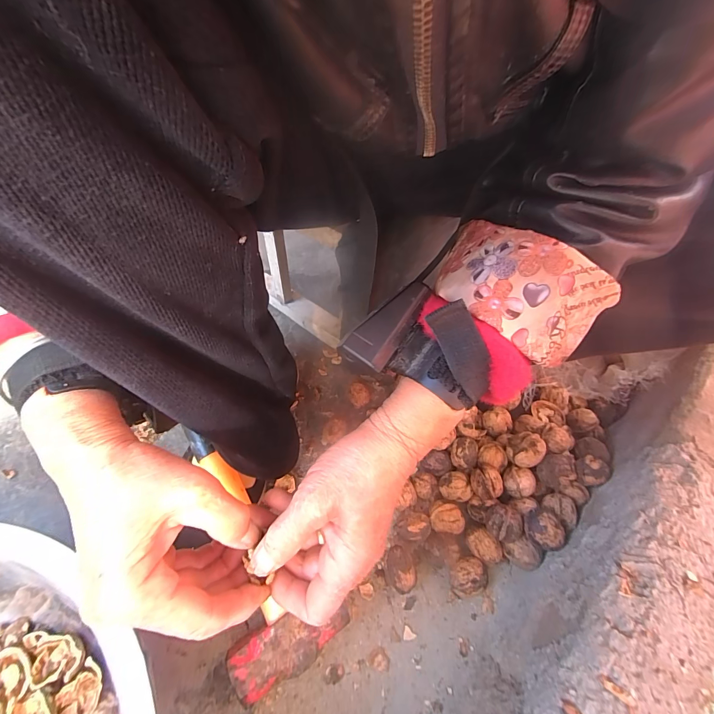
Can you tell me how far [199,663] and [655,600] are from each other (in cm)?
32.4

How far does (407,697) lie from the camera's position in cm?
26.8

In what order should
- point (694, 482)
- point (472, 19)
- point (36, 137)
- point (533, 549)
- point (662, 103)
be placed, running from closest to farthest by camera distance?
point (36, 137) → point (472, 19) → point (662, 103) → point (694, 482) → point (533, 549)

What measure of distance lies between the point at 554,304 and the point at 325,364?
32.6 cm

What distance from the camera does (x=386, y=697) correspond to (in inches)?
10.54

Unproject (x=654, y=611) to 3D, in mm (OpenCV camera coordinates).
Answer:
(173, 148, 199)

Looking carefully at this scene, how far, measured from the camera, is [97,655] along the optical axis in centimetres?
25.3

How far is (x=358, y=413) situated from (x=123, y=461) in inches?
11.16

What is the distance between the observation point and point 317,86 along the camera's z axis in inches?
5.61

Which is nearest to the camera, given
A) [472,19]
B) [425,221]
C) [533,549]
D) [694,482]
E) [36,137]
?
[36,137]

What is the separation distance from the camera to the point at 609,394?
16.24 inches

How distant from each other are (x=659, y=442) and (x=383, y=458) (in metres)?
0.256

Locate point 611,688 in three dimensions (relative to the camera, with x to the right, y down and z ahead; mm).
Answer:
(132, 172, 177)

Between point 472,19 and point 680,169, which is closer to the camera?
point 472,19

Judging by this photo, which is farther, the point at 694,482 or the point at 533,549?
the point at 533,549

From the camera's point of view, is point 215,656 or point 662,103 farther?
point 215,656

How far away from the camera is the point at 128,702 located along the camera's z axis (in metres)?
0.185

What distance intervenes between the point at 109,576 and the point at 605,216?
0.296 metres

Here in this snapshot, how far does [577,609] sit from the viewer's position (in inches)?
8.90

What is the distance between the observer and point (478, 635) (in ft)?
0.967

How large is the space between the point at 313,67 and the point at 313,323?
14.05 inches

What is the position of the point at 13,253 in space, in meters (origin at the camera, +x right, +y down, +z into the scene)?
(-0.119, -0.036, 0.119)

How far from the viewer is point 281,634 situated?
25.5 cm
